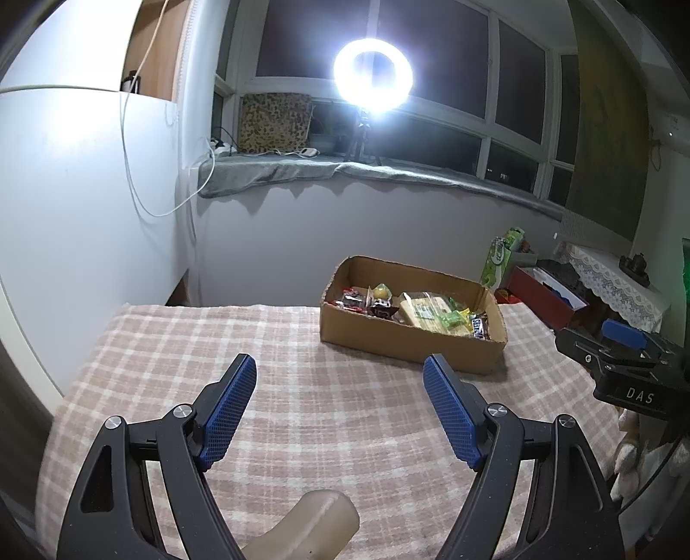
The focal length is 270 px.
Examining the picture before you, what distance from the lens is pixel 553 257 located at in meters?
1.024

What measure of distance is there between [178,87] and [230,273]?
2.021ft

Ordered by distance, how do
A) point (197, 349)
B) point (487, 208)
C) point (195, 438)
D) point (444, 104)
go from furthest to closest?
1. point (444, 104)
2. point (487, 208)
3. point (197, 349)
4. point (195, 438)

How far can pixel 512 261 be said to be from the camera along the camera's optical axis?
0.859m

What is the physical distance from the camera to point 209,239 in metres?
0.738

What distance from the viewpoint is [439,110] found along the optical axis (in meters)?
1.287

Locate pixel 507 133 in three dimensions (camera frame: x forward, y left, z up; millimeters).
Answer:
(1391, -1199, 1099)

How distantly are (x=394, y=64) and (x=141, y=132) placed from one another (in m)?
0.782

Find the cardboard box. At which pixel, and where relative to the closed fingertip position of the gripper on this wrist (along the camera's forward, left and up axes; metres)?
(410, 340), offset (0.187, -0.087, -0.033)

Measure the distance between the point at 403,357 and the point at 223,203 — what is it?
2.132 ft

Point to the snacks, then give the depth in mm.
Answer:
(425, 312), 376 mm

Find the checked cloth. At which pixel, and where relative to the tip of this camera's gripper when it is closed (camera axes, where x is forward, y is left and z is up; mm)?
(181, 345), offset (186, 220, -47)

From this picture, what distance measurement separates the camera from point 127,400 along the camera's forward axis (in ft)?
0.712

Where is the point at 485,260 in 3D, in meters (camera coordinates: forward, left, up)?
(0.963, -0.590, 0.107)

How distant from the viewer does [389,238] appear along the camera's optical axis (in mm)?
842

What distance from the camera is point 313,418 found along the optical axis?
0.839ft

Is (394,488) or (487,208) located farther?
(487,208)

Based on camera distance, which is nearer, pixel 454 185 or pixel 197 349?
pixel 197 349

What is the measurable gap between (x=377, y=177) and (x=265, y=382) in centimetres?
65.5

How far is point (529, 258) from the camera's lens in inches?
34.46
